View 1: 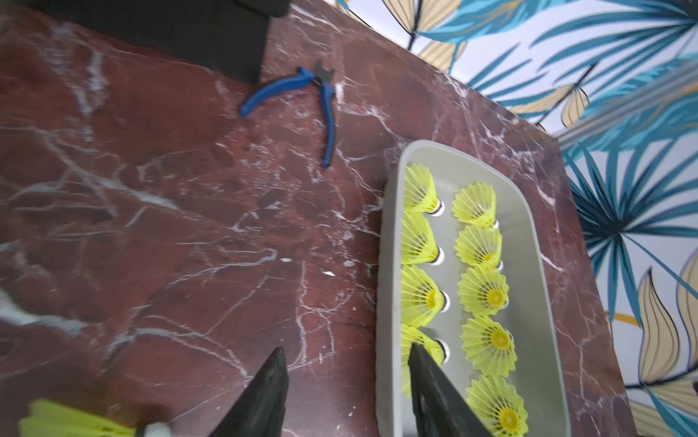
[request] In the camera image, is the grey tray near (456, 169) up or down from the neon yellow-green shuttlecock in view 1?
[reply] up
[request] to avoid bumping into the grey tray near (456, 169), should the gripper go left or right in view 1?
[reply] left
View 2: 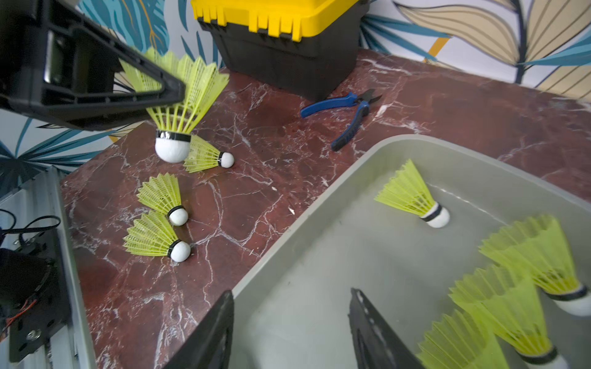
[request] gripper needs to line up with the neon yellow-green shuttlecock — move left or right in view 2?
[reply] right
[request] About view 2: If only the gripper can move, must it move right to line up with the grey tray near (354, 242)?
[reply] yes
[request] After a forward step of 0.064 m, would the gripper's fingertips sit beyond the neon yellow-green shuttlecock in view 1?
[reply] no
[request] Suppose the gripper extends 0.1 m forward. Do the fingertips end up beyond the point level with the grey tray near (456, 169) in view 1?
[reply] no
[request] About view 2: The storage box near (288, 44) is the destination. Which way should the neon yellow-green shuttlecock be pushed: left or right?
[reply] left
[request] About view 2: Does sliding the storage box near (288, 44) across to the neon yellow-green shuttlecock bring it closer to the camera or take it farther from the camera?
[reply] closer
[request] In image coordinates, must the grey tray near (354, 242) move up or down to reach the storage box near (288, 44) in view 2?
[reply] up
